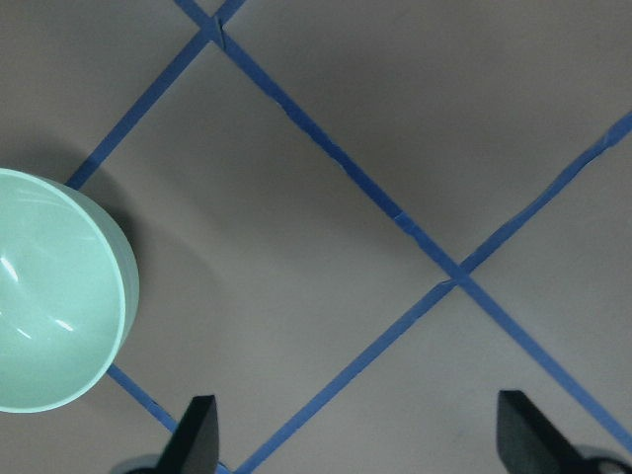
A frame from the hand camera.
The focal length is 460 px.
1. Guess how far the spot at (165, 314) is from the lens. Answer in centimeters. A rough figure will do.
Depth: 33 centimeters.
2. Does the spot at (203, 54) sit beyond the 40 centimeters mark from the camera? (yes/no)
no
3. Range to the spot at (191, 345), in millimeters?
It's roughly 332 millimeters from the lens.
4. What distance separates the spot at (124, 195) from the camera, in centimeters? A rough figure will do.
I'd say 32 centimeters.
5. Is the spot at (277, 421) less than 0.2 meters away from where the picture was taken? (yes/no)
no
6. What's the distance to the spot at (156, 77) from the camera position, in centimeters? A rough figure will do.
The spot at (156, 77) sits about 30 centimeters away.
